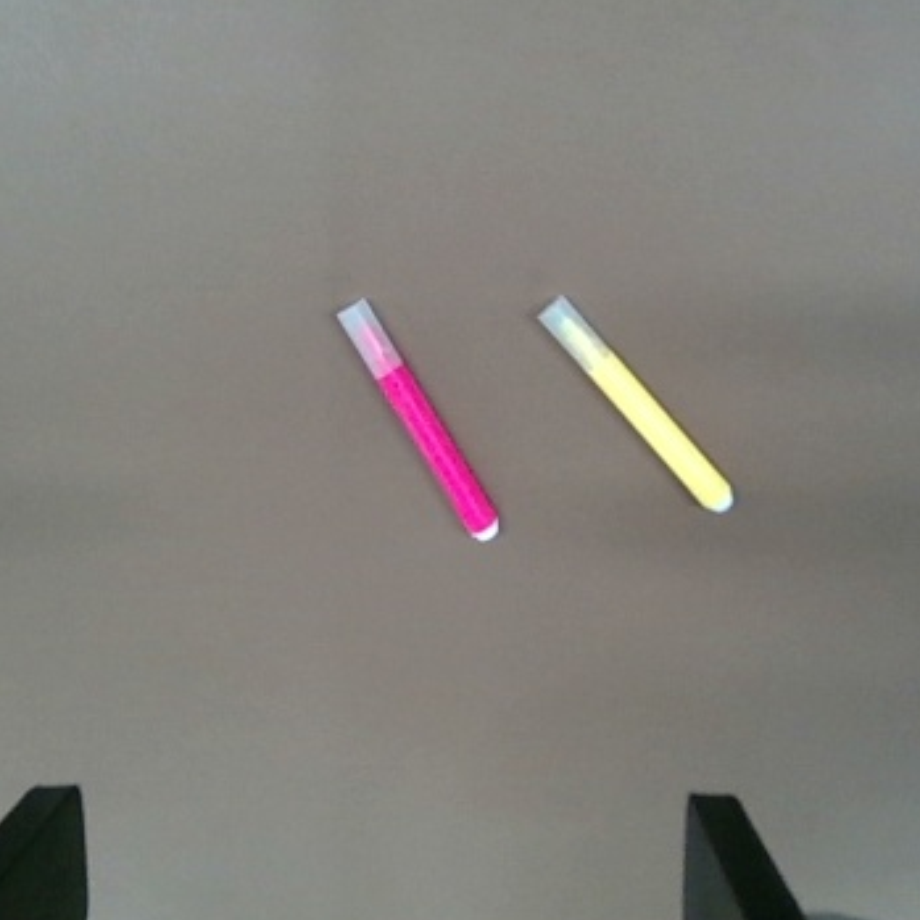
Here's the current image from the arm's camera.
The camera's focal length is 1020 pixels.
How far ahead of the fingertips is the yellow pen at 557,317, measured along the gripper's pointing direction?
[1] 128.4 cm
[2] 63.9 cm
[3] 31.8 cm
3
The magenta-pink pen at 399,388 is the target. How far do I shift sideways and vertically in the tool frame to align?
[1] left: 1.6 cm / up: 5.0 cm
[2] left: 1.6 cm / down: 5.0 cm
1
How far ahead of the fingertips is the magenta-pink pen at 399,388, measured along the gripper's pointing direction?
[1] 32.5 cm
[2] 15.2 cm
1
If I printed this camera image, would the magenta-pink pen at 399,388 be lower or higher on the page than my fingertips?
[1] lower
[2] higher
2
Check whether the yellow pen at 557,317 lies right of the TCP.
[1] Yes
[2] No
1
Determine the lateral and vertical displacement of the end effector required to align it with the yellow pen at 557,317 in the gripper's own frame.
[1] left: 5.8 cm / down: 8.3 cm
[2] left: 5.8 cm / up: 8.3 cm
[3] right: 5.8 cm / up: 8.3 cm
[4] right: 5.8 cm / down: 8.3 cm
3
